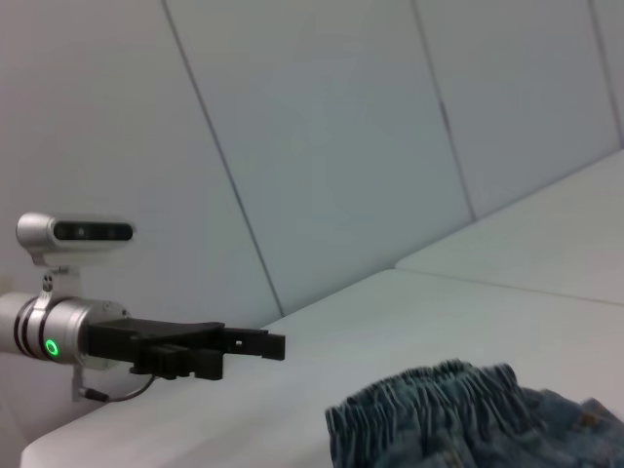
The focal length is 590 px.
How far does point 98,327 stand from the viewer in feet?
1.636

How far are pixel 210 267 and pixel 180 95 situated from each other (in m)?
0.247

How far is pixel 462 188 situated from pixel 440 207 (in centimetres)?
5.3

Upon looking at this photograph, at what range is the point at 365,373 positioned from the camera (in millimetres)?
639

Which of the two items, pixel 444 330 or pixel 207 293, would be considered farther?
pixel 207 293

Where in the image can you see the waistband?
[429, 395]

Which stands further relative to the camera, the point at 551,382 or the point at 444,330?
the point at 444,330

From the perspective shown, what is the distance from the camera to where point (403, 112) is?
0.953 meters

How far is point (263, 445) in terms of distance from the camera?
22.27 inches

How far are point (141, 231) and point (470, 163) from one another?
0.554m

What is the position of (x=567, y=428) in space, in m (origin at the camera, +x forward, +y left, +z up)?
(0.410, -0.171, -0.133)

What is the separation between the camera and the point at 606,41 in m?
1.073

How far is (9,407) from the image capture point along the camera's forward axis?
30.73 inches

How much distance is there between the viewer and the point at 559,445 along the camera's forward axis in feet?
1.316

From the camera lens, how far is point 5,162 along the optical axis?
0.747 meters

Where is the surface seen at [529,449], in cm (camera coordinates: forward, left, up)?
(40.5, -14.3, -14.6)

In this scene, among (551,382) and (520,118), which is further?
(520,118)

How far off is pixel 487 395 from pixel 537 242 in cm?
46.2
